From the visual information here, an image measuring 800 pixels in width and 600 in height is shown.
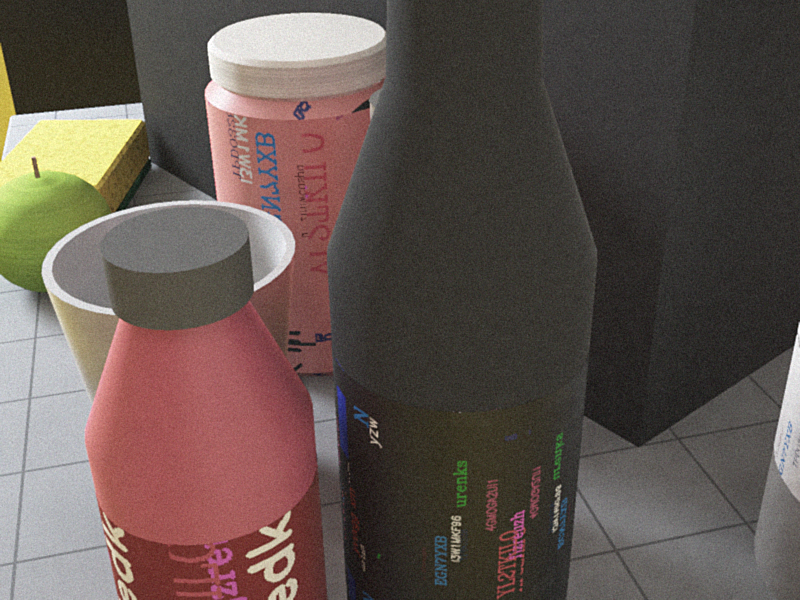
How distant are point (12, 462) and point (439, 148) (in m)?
0.258

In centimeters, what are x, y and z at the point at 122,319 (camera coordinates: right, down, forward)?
(-5.6, 0.4, 20.6)

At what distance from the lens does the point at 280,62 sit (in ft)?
1.180

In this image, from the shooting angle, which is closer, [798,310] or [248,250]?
[248,250]

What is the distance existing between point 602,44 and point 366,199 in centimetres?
15.7

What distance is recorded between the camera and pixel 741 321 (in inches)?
15.76

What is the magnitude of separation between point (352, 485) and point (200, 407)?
0.050 meters

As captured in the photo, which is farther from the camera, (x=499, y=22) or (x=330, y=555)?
(x=330, y=555)

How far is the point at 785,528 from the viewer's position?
0.307 m

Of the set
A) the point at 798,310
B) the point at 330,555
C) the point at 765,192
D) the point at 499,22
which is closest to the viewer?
the point at 499,22

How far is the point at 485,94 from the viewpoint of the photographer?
0.635 ft

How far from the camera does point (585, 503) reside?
35.8cm

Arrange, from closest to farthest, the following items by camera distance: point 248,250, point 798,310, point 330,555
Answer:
point 248,250, point 330,555, point 798,310

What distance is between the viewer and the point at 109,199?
21.46 inches

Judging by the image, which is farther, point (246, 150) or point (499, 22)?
point (246, 150)

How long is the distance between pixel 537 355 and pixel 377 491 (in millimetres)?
52

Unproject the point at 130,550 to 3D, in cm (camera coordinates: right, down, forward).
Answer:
(-5.9, 5.5, 22.4)

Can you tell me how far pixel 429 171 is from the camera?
198 millimetres

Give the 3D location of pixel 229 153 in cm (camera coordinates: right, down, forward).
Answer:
(-6.4, -5.5, 38.3)

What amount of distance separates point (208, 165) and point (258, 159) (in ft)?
0.691

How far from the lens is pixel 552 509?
0.238 meters

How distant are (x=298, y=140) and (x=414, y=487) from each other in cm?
17.9

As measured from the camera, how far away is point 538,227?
7.97 inches
